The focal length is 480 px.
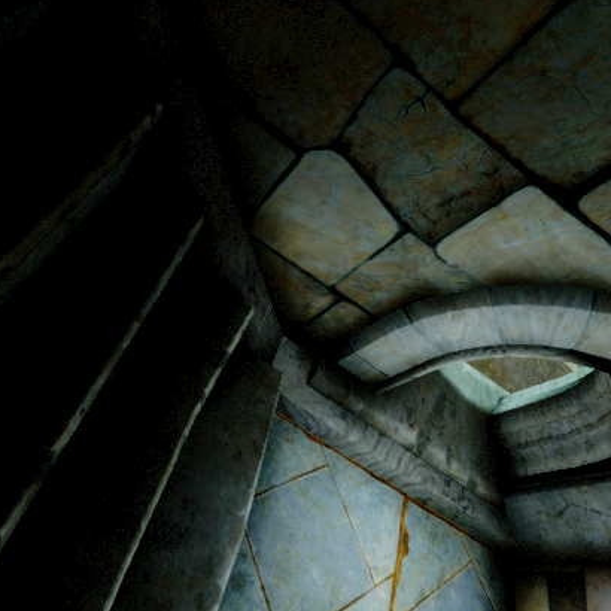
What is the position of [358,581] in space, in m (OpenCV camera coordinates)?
(0.21, 1.14, 2.16)

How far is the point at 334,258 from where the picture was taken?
1.91 meters

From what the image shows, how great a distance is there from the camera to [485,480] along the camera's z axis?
8.44 feet

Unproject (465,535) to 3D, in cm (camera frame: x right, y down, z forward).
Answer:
(77, 112, 260)

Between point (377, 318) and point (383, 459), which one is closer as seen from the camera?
point (377, 318)

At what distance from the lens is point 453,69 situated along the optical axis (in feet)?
4.16

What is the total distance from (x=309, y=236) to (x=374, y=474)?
4.14 feet

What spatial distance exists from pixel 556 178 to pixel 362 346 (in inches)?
41.9

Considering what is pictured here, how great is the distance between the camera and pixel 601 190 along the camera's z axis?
4.70ft

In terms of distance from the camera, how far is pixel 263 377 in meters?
2.01

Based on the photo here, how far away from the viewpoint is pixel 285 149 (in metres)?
1.59

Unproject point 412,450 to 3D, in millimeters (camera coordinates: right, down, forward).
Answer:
(489, 672, 2417)

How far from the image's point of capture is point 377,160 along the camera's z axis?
5.03 feet

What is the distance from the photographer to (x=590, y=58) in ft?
3.88

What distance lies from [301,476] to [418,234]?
3.91 feet

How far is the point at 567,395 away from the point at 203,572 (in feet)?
5.95

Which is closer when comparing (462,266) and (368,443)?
(462,266)

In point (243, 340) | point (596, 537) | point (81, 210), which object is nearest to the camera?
point (81, 210)

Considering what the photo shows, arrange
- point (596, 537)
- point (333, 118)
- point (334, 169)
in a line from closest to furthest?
point (333, 118) → point (334, 169) → point (596, 537)

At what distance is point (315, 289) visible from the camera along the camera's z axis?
2.08 m

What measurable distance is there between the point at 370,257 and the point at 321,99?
2.14ft

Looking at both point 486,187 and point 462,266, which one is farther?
point 462,266

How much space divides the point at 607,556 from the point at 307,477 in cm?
127
